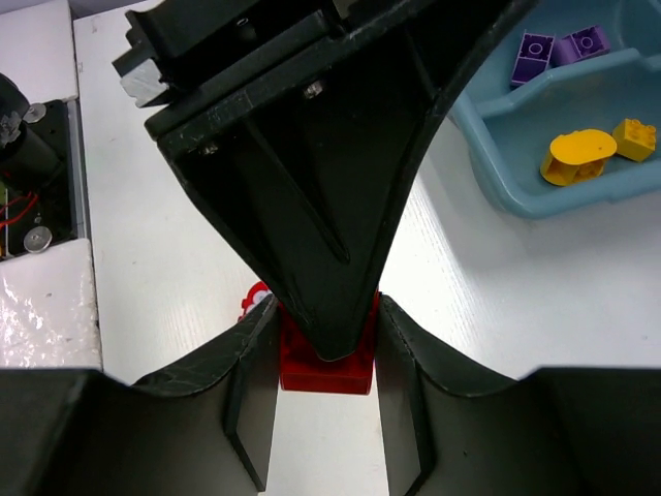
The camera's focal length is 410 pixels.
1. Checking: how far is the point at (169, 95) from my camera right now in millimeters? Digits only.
85
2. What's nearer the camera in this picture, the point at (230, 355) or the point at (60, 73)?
point at (230, 355)
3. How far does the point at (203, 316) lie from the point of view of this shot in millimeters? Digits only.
390
